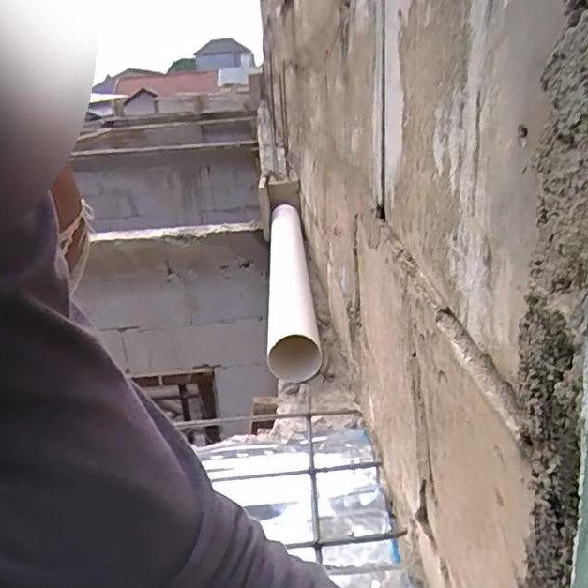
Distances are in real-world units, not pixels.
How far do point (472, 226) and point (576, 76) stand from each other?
0.117 metres

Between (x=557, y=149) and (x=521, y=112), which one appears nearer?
(x=557, y=149)

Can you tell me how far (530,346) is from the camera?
20.5 centimetres

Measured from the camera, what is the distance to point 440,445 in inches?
14.58

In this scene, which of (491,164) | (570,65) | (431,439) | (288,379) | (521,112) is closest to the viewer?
(570,65)

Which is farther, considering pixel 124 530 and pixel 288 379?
pixel 288 379

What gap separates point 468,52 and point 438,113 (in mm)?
58

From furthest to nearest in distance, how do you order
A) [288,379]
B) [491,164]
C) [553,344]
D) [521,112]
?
[288,379]
[491,164]
[521,112]
[553,344]

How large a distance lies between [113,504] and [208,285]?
6.485ft

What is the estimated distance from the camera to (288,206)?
181.2 cm

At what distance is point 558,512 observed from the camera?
0.657 feet

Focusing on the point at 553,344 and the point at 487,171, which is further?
the point at 487,171

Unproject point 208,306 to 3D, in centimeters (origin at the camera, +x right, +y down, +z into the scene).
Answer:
(-32.7, 4.7, 215.8)

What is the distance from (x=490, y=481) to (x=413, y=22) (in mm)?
279

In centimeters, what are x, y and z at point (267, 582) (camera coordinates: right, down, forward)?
(-1.0, 11.3, 22.1)

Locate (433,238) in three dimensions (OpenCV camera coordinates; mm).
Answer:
(85, -34, 345)

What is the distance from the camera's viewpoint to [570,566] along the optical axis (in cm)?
19.5

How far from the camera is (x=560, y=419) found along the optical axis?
0.617 feet

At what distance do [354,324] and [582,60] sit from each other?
27.18 inches

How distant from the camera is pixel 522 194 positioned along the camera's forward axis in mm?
210

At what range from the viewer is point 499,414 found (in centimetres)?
24.9

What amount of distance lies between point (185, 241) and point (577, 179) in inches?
74.94

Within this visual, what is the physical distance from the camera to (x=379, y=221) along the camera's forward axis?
0.544 metres
